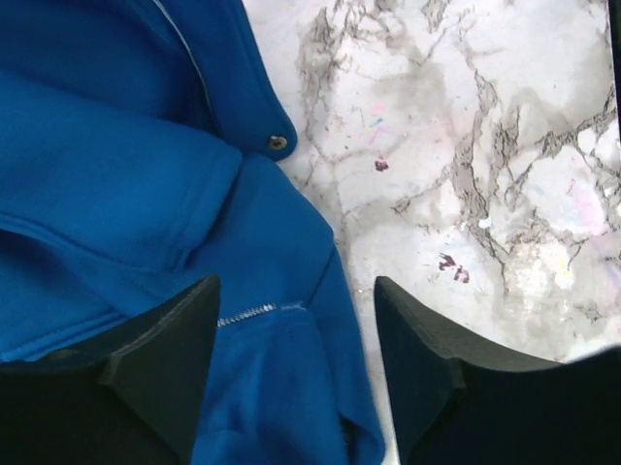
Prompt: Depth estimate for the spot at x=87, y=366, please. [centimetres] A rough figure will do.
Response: 6 centimeters

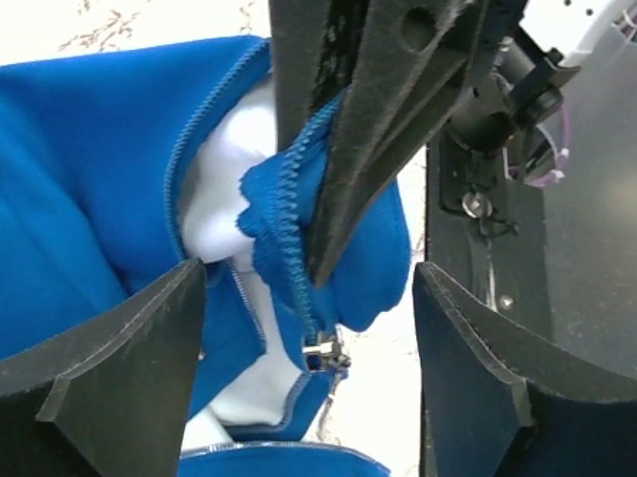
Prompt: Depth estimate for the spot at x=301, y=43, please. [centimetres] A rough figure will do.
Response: 12 centimeters

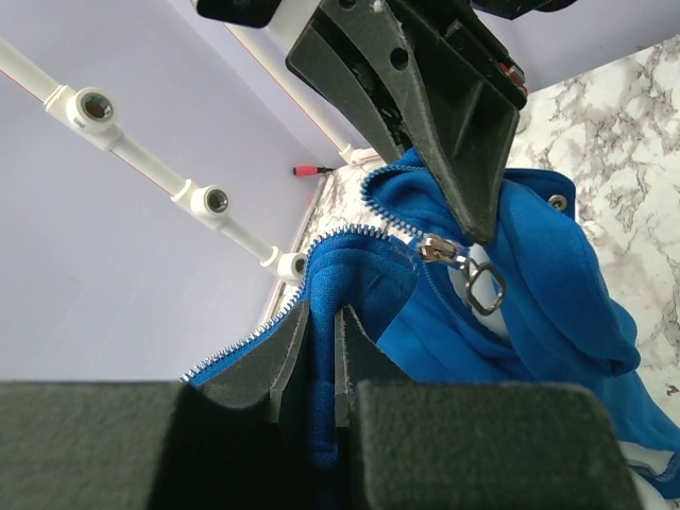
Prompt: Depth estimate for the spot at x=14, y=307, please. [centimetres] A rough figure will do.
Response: 54 centimeters

